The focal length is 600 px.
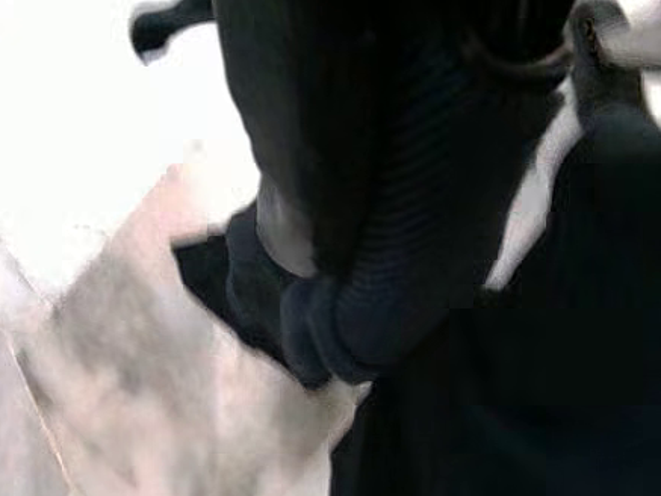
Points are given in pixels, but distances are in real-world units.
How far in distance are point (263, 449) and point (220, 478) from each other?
57mm

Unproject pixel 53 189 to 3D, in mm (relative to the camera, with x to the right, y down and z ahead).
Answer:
(-283, -59, 633)

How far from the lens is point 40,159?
632mm

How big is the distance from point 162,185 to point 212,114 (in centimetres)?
8.9

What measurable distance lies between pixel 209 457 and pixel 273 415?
8.3 cm

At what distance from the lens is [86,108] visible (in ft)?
2.075

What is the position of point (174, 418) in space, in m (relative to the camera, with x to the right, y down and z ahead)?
(-0.166, 0.181, 0.636)

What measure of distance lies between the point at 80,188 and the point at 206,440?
294mm

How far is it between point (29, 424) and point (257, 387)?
0.245 metres

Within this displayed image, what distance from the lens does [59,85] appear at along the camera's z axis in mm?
632

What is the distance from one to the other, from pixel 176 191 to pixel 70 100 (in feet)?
0.458

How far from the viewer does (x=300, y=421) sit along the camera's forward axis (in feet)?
2.085

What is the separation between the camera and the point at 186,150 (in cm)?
63.2

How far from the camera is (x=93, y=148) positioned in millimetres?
633

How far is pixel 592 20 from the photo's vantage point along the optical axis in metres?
0.573

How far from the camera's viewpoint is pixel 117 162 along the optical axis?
2.076 ft

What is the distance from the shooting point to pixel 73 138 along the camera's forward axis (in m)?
0.633

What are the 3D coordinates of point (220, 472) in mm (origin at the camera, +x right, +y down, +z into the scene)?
(-119, 241, 637)
